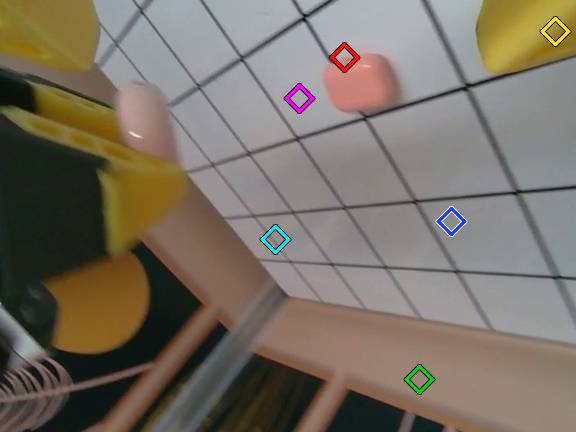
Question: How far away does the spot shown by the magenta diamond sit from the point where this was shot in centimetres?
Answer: 42.1

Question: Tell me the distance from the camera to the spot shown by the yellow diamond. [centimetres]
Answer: 6.7

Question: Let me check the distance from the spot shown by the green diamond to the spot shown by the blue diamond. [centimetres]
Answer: 24.0

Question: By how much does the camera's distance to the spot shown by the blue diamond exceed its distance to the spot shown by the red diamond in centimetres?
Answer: 6.1

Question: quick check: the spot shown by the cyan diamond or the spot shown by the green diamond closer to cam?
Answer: spot shown by the green diamond

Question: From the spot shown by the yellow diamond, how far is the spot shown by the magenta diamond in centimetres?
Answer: 36.6

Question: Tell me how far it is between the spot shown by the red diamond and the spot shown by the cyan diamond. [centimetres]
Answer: 36.9

